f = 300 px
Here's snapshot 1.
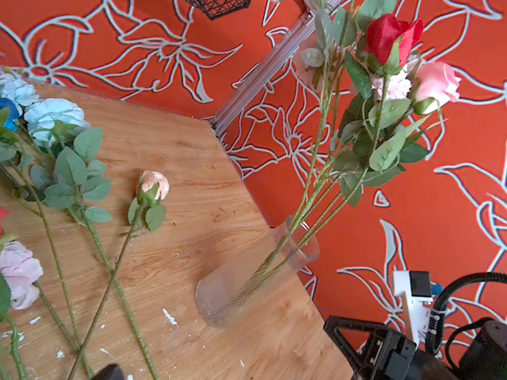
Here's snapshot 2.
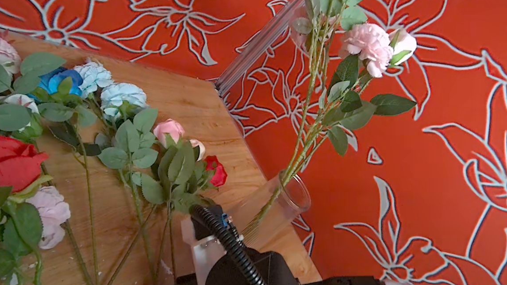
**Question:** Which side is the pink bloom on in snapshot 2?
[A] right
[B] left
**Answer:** A

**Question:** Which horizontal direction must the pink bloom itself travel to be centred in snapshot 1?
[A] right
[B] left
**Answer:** B

